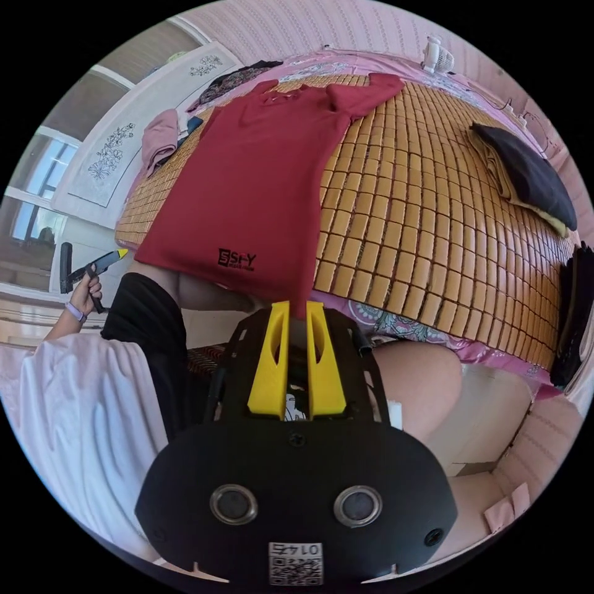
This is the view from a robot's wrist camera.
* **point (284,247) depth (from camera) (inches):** 9
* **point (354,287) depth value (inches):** 8
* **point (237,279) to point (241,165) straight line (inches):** 9
